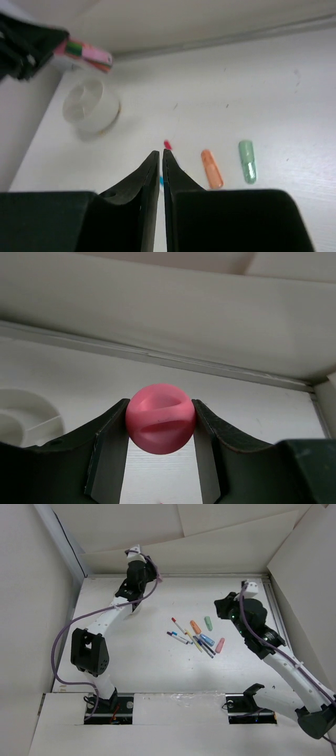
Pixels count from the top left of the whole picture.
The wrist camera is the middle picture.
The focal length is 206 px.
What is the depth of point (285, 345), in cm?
51.6
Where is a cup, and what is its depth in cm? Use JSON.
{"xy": [27, 415], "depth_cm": 27.8}
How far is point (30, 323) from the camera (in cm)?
44.8
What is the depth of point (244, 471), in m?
0.05
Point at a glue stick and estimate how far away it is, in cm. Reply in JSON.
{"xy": [159, 419], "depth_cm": 11.1}
